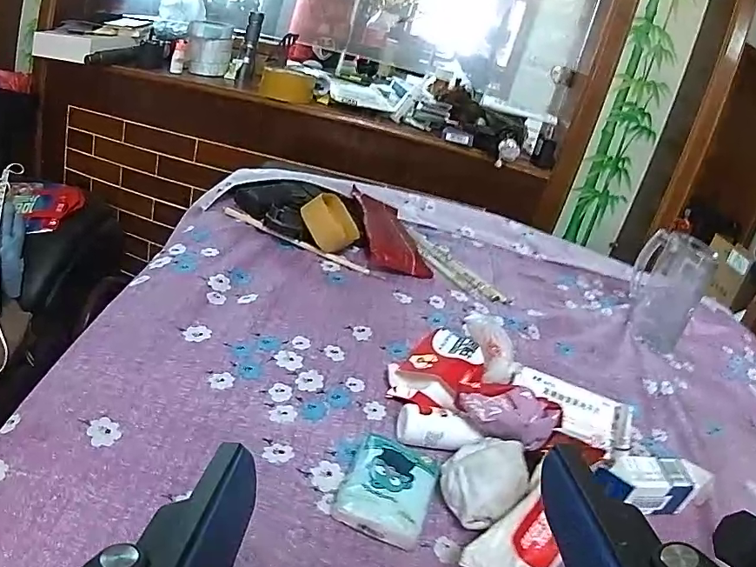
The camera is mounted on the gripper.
Of the teal tissue pack at (385, 489) and the purple flowered cloth at (240, 380), the one with the larger depth is the purple flowered cloth.
Of the dark red pouch at (392, 241) and the wooden sideboard at (309, 136), the one with the larger depth is the wooden sideboard.
Of the tape roll at (328, 221) and the crumpled white wad at (483, 480), the one with the larger depth is the tape roll.
Measured in 3D, the distance from the teal tissue pack at (385, 489) to the tape roll at (328, 221) is 13.9 inches.
Between the purple flowered cloth at (240, 380) and the dark red pouch at (392, 241), the distance is 12.2 inches.
The physical width of the teal tissue pack at (385, 489) comes out to 2.2 inches.
